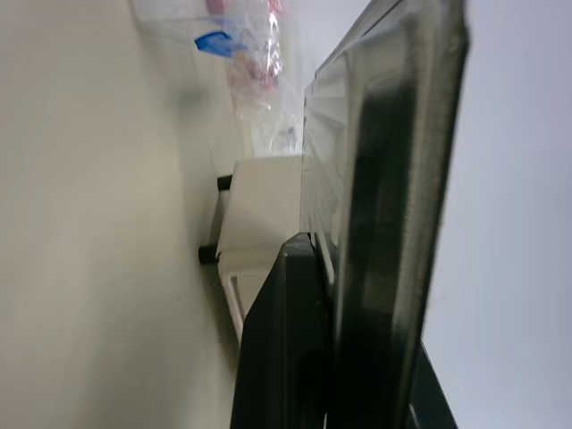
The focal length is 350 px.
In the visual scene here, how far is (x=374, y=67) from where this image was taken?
0.057 m

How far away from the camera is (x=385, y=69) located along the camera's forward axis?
0.052 meters

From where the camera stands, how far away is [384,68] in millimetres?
53

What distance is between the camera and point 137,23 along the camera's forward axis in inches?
6.60

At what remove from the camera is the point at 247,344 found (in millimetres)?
61

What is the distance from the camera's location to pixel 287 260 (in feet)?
0.237
